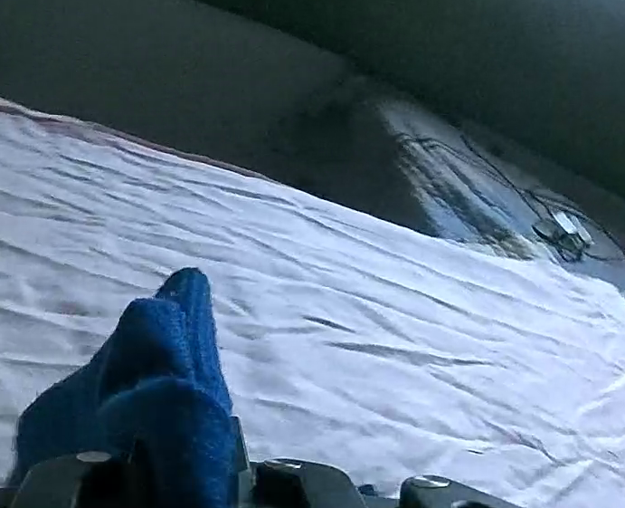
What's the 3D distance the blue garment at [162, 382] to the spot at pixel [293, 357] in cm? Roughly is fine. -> About 33 cm.
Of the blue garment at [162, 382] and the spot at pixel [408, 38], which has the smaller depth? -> The blue garment at [162, 382].
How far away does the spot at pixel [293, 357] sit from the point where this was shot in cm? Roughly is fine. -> About 45 cm.
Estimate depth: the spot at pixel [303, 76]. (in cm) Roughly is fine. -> About 142 cm.
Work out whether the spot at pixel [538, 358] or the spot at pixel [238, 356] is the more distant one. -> The spot at pixel [538, 358].
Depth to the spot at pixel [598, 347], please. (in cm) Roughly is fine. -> About 71 cm.
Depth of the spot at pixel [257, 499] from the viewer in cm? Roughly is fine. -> About 10 cm.
